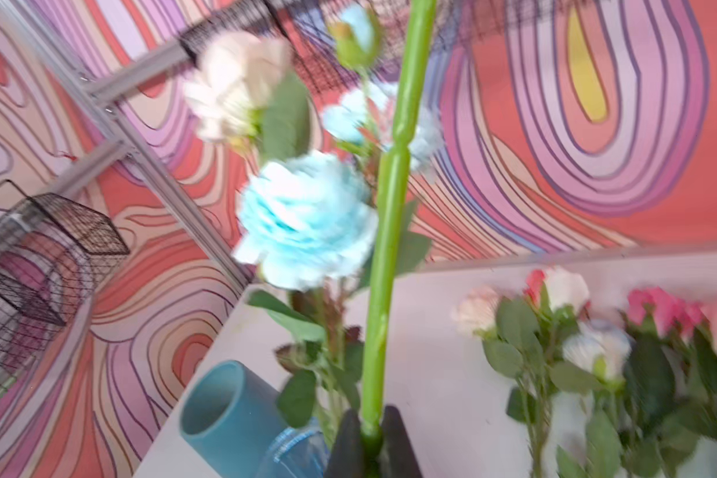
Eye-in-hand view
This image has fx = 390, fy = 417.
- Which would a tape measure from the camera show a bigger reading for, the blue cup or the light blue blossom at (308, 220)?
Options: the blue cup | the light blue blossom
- the blue cup
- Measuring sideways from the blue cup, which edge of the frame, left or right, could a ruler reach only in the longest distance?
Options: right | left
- right
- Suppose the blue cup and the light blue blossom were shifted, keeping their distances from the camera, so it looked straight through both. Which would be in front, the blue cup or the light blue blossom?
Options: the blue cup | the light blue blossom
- the light blue blossom
